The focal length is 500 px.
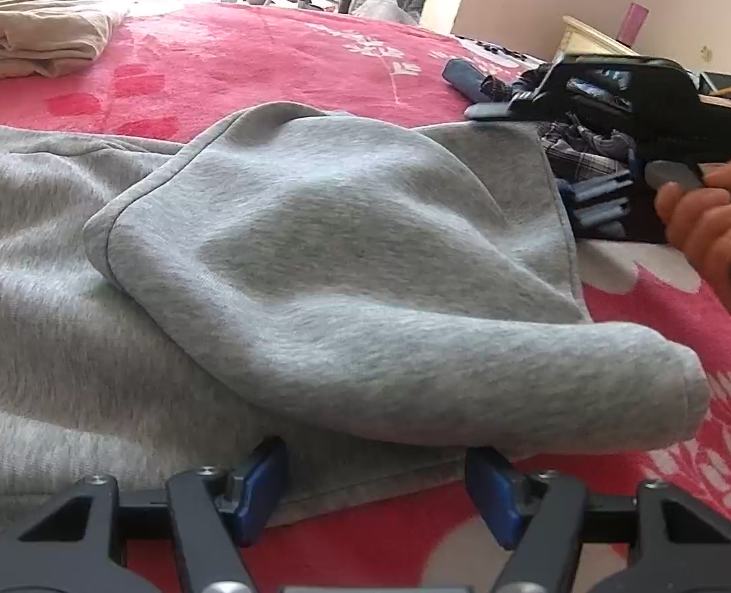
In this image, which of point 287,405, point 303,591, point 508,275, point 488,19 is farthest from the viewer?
point 488,19

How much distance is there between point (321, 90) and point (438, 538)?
0.395m

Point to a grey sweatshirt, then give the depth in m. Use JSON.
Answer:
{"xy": [57, 251], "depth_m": 0.190}

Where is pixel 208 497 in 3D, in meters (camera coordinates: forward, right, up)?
(0.085, -0.030, -0.038)

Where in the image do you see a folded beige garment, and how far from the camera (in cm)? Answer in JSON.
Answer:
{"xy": [3, 40], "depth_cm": 30.7}

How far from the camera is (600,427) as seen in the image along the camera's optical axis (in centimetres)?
11.9

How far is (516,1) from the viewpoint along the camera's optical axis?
152.6 centimetres

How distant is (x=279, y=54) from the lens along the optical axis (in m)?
0.474

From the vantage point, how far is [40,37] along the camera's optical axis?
0.318 m

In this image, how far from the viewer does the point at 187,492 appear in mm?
86

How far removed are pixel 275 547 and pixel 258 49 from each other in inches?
19.21

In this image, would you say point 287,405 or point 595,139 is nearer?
point 287,405

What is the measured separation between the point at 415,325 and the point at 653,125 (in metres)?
0.189

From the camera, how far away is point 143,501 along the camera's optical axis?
0.088 metres

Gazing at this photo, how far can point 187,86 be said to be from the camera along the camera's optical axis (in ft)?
1.223

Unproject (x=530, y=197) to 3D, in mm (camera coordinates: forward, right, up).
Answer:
(240, 84, 52)

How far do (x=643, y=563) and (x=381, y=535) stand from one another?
103mm

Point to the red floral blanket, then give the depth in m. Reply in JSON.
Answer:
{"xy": [271, 57], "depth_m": 0.464}

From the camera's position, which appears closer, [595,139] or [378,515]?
[378,515]

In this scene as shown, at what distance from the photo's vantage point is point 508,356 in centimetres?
12.4
